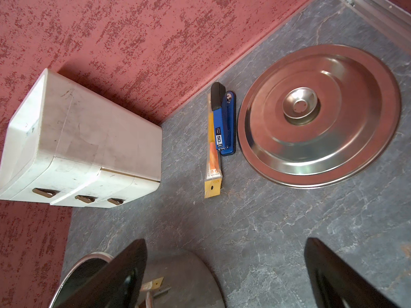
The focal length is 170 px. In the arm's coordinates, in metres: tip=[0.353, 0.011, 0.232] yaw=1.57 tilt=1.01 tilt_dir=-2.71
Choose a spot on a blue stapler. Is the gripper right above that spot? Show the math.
Blue stapler: at (226, 122)
Spot straight below the gripper: (303, 239)
Gap right in the image ≈ -0.112 m
Gap up in the image ≈ 0.210 m
Image right, in the arm's axes = (cos(yaw), sin(yaw)) = (cos(1.57), sin(1.57)) = (0.001, 1.000)
Image up, in the arm's axes = (-sin(yaw), cos(yaw)) = (-1.000, 0.001)
Move = gap right * image right + gap up * image up = -0.112 * (0.001, 1.000) + 0.210 * (-1.000, 0.001) = (-0.210, -0.112) m
Target = tip + move = (0.353, 0.011) + (-0.210, -0.112) = (0.143, -0.101) m
Distance to move = sqrt((-0.210)^2 + (-0.112)^2) = 0.238 m
Lined up (within 0.02 m)? 0.238 >= 0.02, so no
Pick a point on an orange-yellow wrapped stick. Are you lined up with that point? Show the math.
Orange-yellow wrapped stick: at (212, 150)
Spot straight below the gripper: (303, 239)
Gap right in the image ≈ -0.159 m
Gap up in the image ≈ 0.166 m
Image right, in the arm's axes = (cos(yaw), sin(yaw)) = (cos(1.57), sin(1.57)) = (0.001, 1.000)
Image up, in the arm's axes = (-sin(yaw), cos(yaw)) = (-1.000, 0.001)
Move = gap right * image right + gap up * image up = -0.159 * (0.001, 1.000) + 0.166 * (-1.000, 0.001) = (-0.166, -0.159) m
Target = tip + move = (0.353, 0.011) + (-0.166, -0.159) = (0.187, -0.148) m
Distance to move = sqrt((-0.166)^2 + (-0.159)^2) = 0.230 m
Lined up (within 0.02 m)? 0.230 >= 0.02, so no
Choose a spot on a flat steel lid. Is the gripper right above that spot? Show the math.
Flat steel lid: at (318, 115)
Spot straight below the gripper: (303, 239)
Gap right in the image ≈ 0.057 m
Gap up in the image ≈ 0.176 m
Image right, in the arm's axes = (cos(yaw), sin(yaw)) = (cos(1.57), sin(1.57)) = (0.001, 1.000)
Image up, in the arm's axes = (-sin(yaw), cos(yaw)) = (-1.000, 0.001)
Move = gap right * image right + gap up * image up = 0.057 * (0.001, 1.000) + 0.176 * (-1.000, 0.001) = (-0.176, 0.057) m
Target = tip + move = (0.353, 0.011) + (-0.176, 0.057) = (0.177, 0.068) m
Distance to move = sqrt((-0.176)^2 + 0.057^2) = 0.185 m
Lined up (within 0.02 m)? 0.185 >= 0.02, so no
